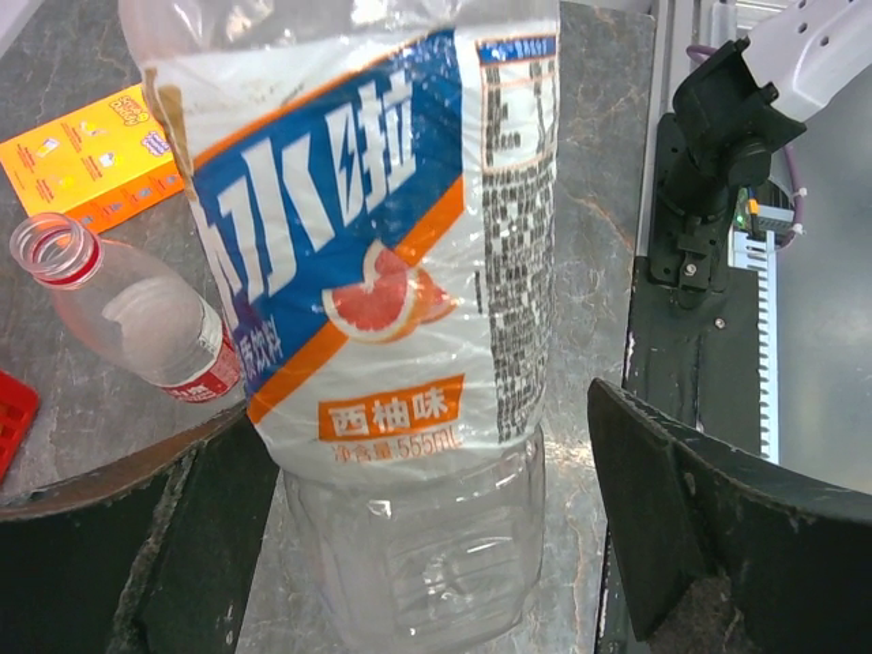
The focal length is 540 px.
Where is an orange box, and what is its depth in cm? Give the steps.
Location: (98, 164)
Edge pixels: (67, 115), (116, 225)
Size in pixels = sqrt((116 - 67)^2 + (225 - 115)^2) = 120 px
True size: about 11.2 cm
Distance = focal length * true size / size in pixels = 540 * 11.2 / 120 = 50.4 cm
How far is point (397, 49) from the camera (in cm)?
7.5
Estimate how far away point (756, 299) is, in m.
0.476
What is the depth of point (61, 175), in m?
0.469
